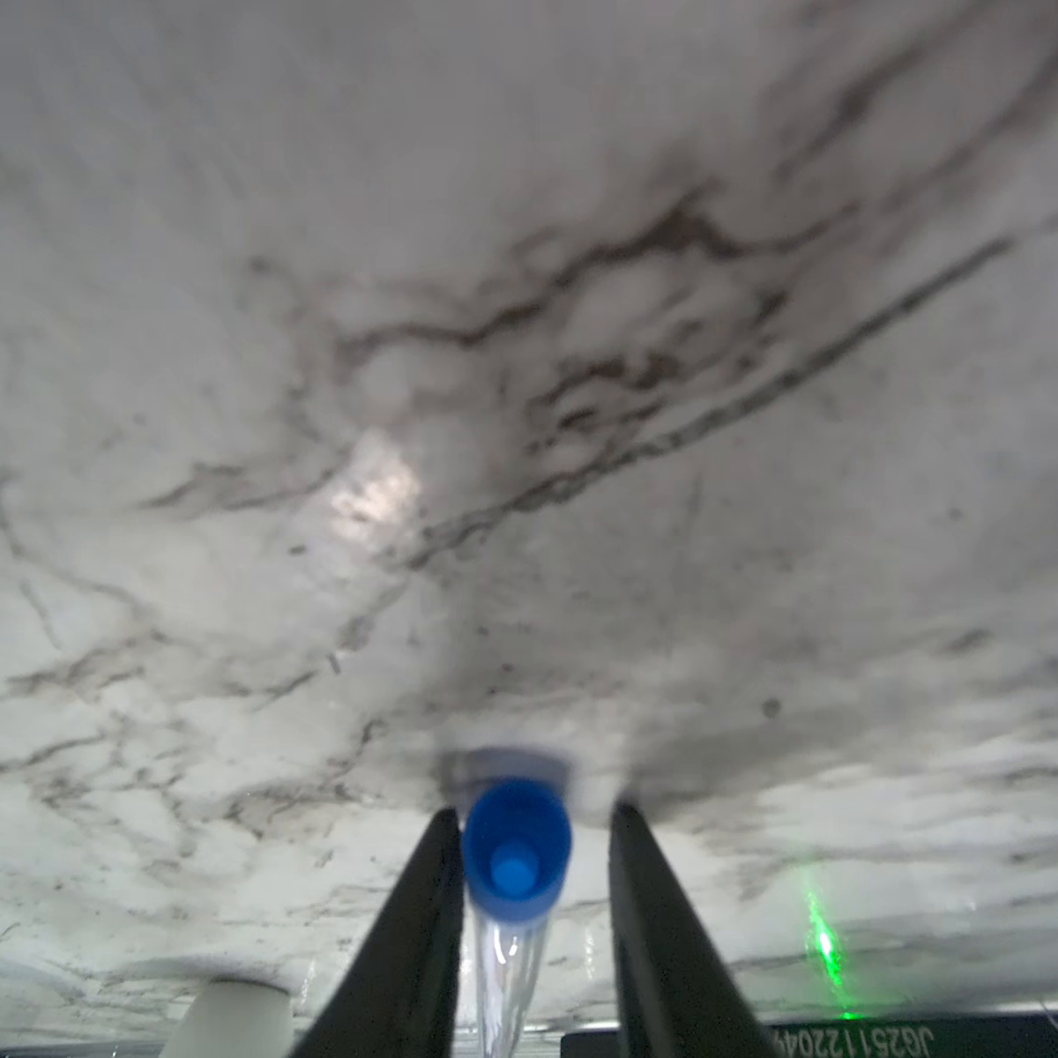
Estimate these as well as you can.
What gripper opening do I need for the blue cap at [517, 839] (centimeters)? 1.5 centimeters wide.
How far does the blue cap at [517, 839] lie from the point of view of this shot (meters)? Somewhere near 0.084 meters.
